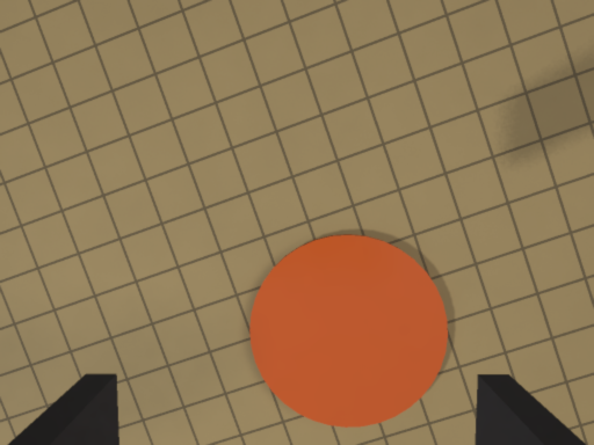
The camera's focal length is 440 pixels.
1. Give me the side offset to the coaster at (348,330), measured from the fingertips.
Something like 1.0 inches right.
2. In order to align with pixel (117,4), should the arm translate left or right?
Left!
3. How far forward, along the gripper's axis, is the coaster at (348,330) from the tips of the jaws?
4.1 inches in the pointing direction.
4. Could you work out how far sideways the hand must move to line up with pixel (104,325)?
My estimate is 3.8 inches left.
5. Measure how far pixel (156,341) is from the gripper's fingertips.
Pixel (156,341) is 5.3 inches away.
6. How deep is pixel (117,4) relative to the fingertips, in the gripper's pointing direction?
Roughly 4.6 inches ahead of the tips.
